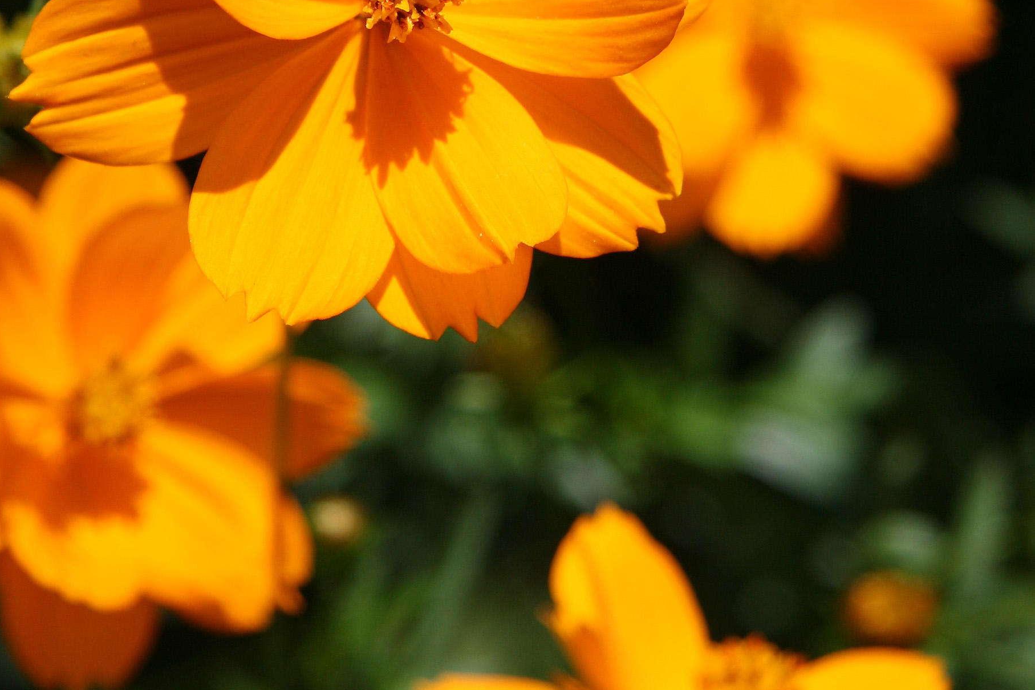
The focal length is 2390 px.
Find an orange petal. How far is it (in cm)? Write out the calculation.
Location: (295, 190)
Edge pixels: (288, 323), (317, 42)
Size in the image = √((317 - 288)² + (323 - 42)²) = 282 px
Actual size ≈ 2.2 cm
Depth = focal length · actual size / size in the image = 2390 · 2.2 / 282 = 18.6 cm
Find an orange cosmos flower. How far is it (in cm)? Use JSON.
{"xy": [386, 10], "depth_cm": 19.6}
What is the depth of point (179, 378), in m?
0.223
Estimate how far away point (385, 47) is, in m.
0.200
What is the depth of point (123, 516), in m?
0.217
